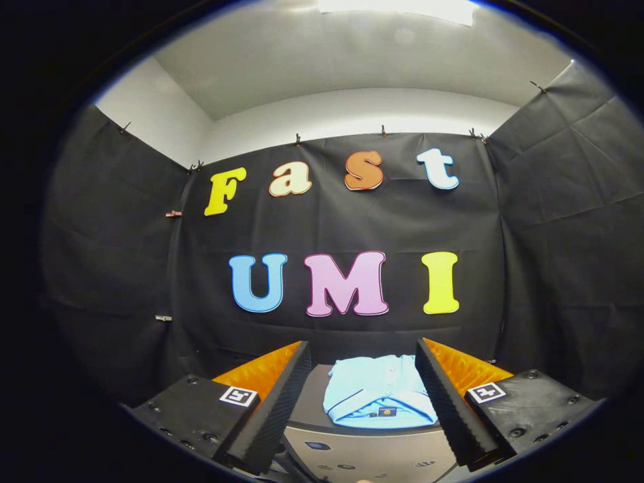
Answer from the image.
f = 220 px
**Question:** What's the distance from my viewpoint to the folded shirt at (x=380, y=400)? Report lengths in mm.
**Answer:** 279 mm

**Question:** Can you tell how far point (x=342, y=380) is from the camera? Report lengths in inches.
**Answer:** 15.1 in

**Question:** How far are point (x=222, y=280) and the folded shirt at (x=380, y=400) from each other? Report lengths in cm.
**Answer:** 97.5 cm

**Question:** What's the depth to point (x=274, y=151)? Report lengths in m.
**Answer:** 1.216 m

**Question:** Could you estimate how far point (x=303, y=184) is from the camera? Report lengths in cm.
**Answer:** 109.1 cm

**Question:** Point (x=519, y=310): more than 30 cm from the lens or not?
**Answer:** Yes

